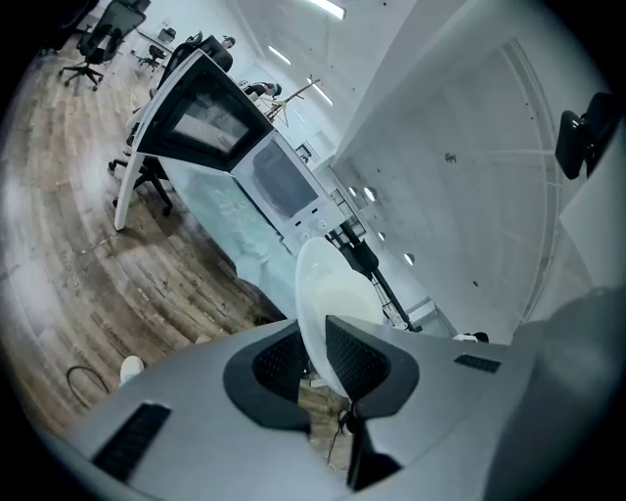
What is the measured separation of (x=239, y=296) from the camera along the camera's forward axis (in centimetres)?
105.4

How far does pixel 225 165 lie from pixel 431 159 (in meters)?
3.047

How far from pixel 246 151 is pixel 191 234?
0.930 m

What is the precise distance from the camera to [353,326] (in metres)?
0.092

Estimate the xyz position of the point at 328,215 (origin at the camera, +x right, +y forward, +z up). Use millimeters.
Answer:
(48, 503, 108)

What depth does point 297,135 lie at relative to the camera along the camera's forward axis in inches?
159.84

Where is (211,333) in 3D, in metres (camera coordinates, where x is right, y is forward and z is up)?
(-0.616, 0.711, -0.520)

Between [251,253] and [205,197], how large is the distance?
215 mm

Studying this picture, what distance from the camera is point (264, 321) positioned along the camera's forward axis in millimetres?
1052

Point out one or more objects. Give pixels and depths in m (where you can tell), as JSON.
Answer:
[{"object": "white microwave", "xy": [285, 186], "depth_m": 0.504}, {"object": "cloth-covered table", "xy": [220, 215], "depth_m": 0.373}, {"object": "plate", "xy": [328, 293]}]

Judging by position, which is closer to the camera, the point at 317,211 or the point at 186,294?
the point at 317,211

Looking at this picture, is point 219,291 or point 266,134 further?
point 219,291

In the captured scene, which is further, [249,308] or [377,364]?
[249,308]

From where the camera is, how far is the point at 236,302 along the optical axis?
3.273ft

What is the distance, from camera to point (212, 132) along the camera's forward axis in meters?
0.290

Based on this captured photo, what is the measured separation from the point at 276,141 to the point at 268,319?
3.813 ft

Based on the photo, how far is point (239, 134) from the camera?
1.195 ft

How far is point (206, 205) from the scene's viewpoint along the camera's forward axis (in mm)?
364
